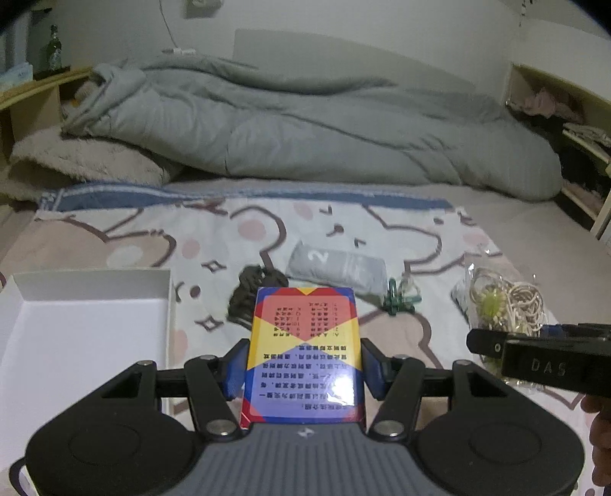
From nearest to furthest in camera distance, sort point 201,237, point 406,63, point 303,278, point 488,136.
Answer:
point 303,278 → point 201,237 → point 488,136 → point 406,63

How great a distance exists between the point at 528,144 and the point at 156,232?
1.376 m

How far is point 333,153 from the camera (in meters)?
0.650

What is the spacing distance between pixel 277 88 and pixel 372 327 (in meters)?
0.800

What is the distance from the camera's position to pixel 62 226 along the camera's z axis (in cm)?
38.3

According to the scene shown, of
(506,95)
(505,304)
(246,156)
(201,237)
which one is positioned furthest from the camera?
(506,95)

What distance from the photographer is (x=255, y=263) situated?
418 mm

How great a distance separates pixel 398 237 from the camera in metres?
0.506

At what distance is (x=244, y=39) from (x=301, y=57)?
0.239 metres

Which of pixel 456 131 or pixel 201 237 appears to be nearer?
pixel 201 237

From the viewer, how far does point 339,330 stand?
0.146 meters

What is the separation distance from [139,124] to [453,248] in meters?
0.702

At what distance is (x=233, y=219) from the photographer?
18.33 inches

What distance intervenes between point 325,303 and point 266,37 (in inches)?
45.14

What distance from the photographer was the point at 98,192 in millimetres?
443

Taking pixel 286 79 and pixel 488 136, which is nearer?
pixel 286 79

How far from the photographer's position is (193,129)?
533 millimetres

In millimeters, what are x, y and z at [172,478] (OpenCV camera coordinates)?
(-26, 38, 40)

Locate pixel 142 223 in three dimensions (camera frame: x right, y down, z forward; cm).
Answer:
(-28.7, -9.6, 43.6)

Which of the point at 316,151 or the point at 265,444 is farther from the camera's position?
the point at 316,151

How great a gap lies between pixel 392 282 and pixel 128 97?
0.654 m

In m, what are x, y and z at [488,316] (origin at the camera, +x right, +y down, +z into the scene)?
(0.133, 0.028, 0.175)

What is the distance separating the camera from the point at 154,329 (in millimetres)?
309
